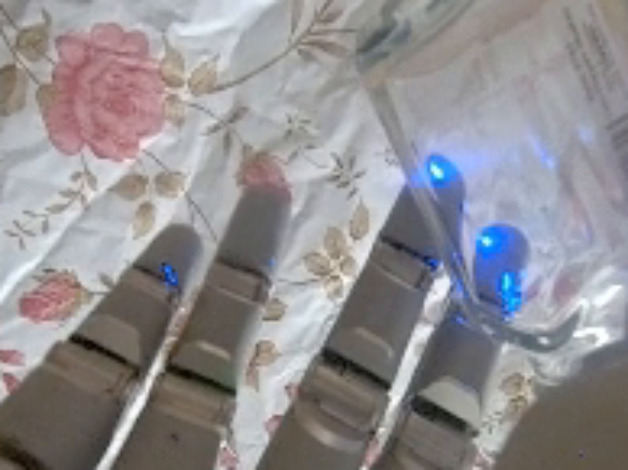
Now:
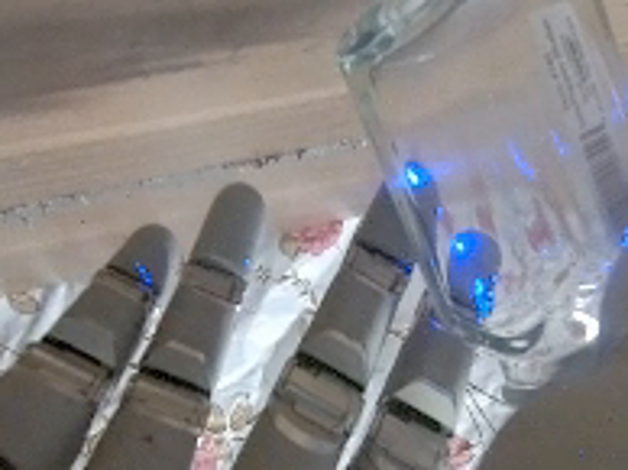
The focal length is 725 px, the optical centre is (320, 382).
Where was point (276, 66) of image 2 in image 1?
out of view
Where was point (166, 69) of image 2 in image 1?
out of view
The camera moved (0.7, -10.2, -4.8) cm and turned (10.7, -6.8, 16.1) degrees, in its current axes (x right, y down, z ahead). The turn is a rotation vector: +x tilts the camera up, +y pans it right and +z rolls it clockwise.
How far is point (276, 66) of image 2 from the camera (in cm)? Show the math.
In image 1: out of view, so can't triangulate
Depth by eye ≈ 19.9 cm
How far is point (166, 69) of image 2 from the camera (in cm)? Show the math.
In image 1: out of view, so can't triangulate
Depth by eye ≈ 18.2 cm
